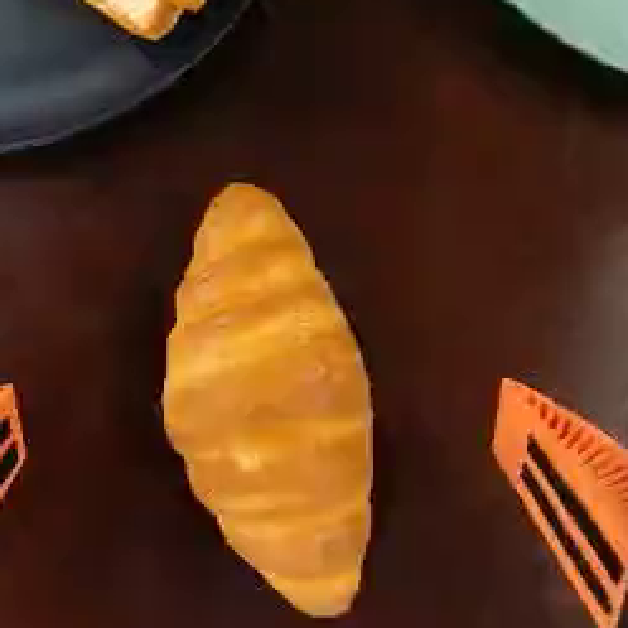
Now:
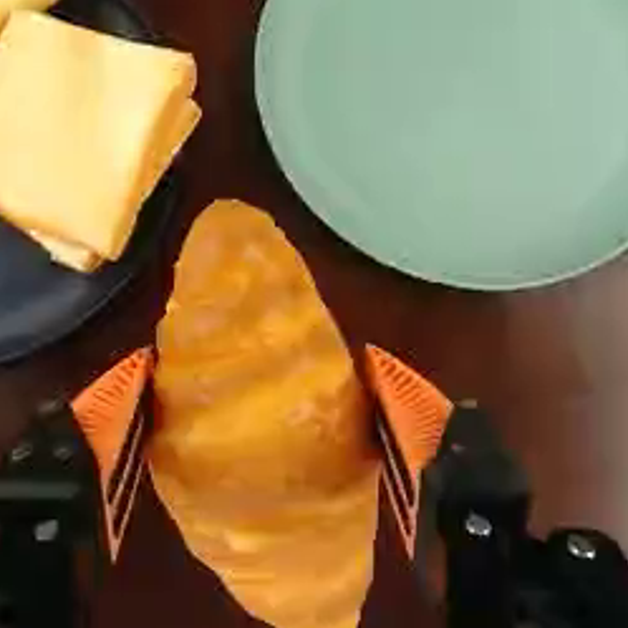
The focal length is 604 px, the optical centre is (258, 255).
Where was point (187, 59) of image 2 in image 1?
out of view
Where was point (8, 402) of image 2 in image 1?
[27, 214]
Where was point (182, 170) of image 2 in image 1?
out of view
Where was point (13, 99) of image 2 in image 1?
out of view
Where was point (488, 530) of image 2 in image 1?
on the gripper
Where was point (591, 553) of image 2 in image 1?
on the gripper
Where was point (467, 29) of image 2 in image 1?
out of view
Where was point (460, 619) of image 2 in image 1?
on the gripper
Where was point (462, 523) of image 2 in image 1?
on the gripper
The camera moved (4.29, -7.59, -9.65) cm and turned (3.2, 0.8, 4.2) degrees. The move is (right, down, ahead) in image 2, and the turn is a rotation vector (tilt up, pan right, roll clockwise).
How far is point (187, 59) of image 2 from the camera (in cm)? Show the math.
Same point in image 1: out of view, so can't triangulate
Depth by eye ≈ 30.7 cm
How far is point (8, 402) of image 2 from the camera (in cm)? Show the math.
Same point in image 1: (27, 214)
Lens distortion: small
Without the rotation = (27, 214) rotated by (-3.2, -0.8, -4.2) degrees = (16, 265)
Disparity in y = 265 - 402 = -137 px
Pixels from centre = 265 - 255 = 10 px
Depth = (focal length · move down - pixels from centre · move ahead) / disparity = (604 · (-7.59) - 10 · (-9.65)) / (-137) = (-4584.36 - (-96.5)) / (-137) = -4487.86 / (-137) = 32.8 cm
